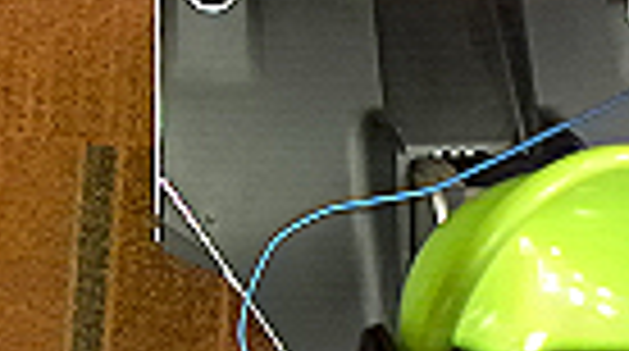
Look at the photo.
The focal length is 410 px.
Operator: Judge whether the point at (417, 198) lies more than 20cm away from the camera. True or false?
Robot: True.
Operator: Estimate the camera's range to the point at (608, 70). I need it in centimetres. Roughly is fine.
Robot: Around 51cm.
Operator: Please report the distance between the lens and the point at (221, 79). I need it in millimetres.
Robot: Around 415mm.
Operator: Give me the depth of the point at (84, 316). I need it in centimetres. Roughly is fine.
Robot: Around 66cm.
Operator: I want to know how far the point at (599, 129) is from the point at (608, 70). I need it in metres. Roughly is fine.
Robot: Around 0.08m.
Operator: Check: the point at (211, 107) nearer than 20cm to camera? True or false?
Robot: False.
